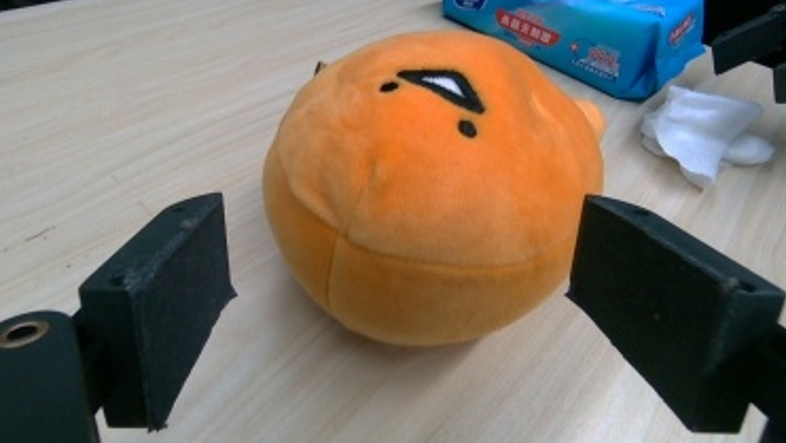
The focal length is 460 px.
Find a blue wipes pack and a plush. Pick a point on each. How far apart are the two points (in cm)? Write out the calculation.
Blue wipes pack: at (596, 22), depth ≈ 34.8 cm
Plush: at (433, 164), depth ≈ 12.5 cm
Gap across the image ≈ 20.1 cm
Depth gap = 34.8 - 12.5 = 22.3 cm
Distance = sqrt(gap across the image^2 + depth gap^2) = sqrt(20.1^2 + 22.3^2) = 30.0 cm
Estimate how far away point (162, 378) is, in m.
0.070
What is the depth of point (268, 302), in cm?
19.8
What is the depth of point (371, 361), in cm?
18.3
